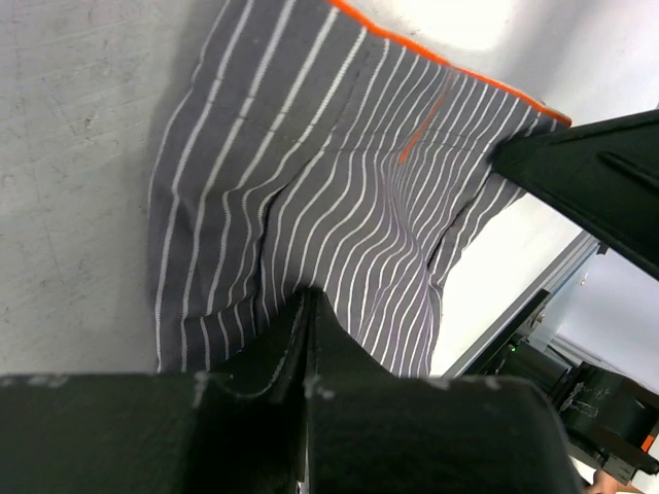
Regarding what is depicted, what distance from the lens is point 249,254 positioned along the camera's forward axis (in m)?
0.11

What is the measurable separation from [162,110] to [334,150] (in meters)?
0.05

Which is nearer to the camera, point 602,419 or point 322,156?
point 322,156

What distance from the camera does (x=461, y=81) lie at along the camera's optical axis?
0.14m

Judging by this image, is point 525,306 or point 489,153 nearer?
point 489,153

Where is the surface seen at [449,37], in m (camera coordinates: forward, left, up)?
(0.142, -0.043, 0.076)

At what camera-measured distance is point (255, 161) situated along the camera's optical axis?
0.328ft

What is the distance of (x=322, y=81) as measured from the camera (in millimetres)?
102

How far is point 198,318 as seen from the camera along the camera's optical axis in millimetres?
110

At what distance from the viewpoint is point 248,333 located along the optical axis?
12.1 cm

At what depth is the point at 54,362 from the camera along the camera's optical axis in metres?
0.10

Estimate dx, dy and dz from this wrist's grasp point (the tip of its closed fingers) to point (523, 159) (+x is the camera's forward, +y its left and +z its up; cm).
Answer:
(0.7, -8.1, 5.3)

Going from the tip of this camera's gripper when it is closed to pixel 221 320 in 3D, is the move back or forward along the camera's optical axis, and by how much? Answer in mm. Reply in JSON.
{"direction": "back", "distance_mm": 35}

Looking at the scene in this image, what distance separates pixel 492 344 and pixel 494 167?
289 mm

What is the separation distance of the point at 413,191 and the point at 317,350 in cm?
9.1

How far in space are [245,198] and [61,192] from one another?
0.132 ft

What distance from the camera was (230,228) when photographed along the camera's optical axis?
10.4 centimetres

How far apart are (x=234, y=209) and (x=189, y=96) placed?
0.093 feet

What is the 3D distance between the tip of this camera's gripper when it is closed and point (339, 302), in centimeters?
1.1

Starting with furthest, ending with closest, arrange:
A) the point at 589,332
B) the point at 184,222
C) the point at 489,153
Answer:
the point at 589,332
the point at 489,153
the point at 184,222

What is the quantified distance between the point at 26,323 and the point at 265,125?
70mm

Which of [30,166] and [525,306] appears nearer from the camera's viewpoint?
[30,166]

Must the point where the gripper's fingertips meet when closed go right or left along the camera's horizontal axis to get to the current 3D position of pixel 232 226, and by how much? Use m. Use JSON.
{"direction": "left", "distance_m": 0.020}

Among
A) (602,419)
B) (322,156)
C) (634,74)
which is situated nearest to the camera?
(322,156)

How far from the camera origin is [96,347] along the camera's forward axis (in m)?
0.10

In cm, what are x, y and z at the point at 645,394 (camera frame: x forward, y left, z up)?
(34.6, -27.5, -12.4)

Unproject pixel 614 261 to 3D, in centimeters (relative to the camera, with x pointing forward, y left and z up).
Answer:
(60.7, -43.5, -1.6)
